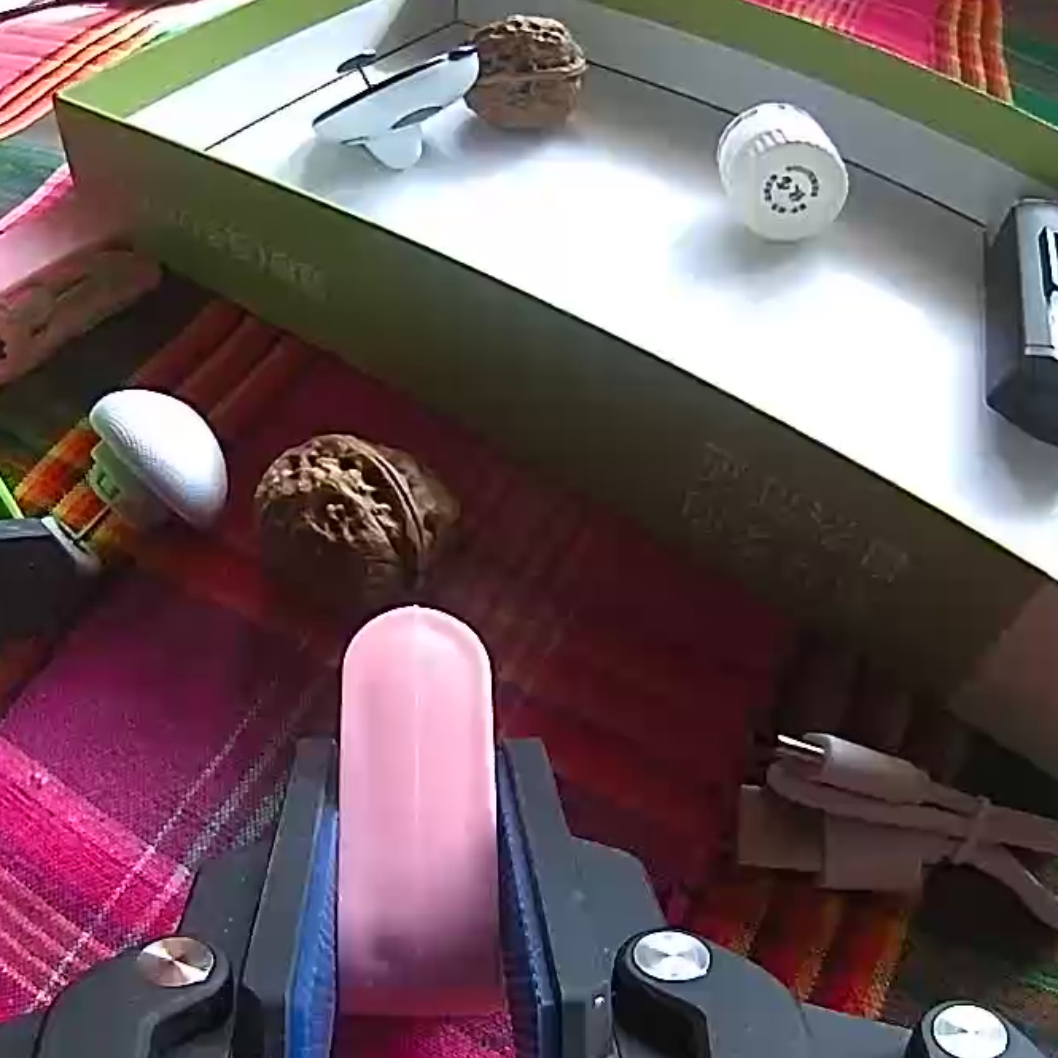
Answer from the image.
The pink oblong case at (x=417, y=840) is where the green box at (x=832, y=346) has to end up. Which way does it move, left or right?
Left.
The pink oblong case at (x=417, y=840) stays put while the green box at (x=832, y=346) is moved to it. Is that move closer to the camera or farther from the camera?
Closer.
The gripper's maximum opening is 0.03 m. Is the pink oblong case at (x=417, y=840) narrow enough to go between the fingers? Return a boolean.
True
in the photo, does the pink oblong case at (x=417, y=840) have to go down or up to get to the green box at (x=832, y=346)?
Up.
